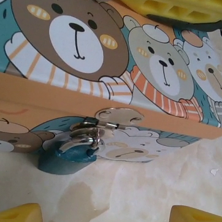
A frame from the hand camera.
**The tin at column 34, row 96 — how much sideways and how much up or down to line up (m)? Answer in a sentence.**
To point right at the tin at column 34, row 96, I need to shift 0.024 m to the left and 0.046 m up.

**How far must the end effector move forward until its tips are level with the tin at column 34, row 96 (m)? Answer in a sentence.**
Counting only the direction the gripper points, the tin at column 34, row 96 is ahead of the jaw tips by 0.007 m.

